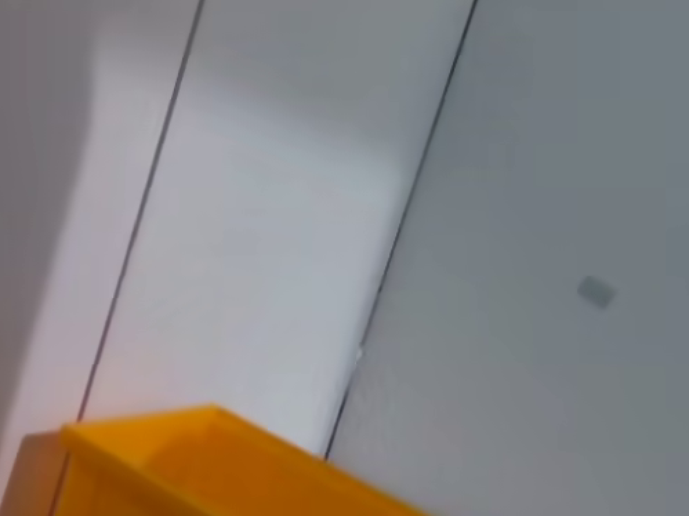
Query: Please report the distance between the lens and the surface at (x=91, y=211). Use centimetres.
Result: Roughly 46 centimetres.
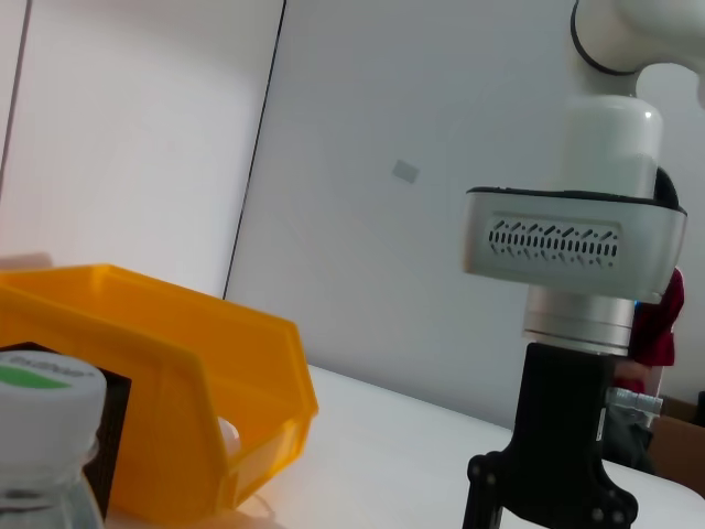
Query: Please report the distance between the lens and the surface at (x=702, y=135). Use centimetres.
Result: Roughly 228 centimetres.
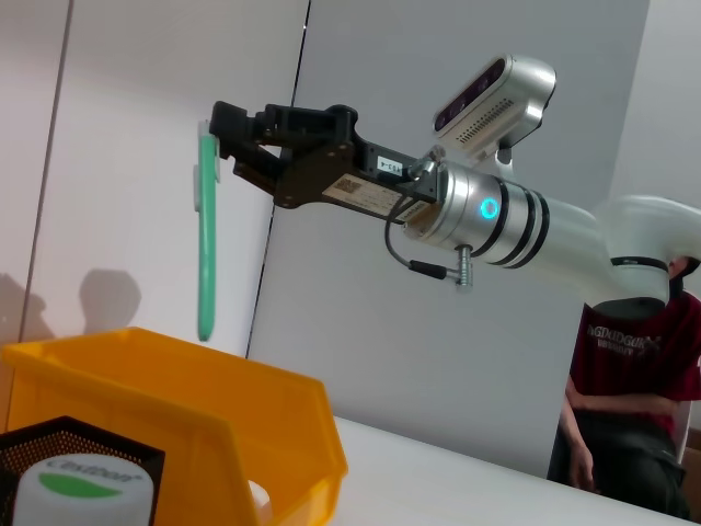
Query: Please report the distance between the lens and the surface at (x=130, y=363). Use centimetres.
Result: Roughly 56 centimetres.
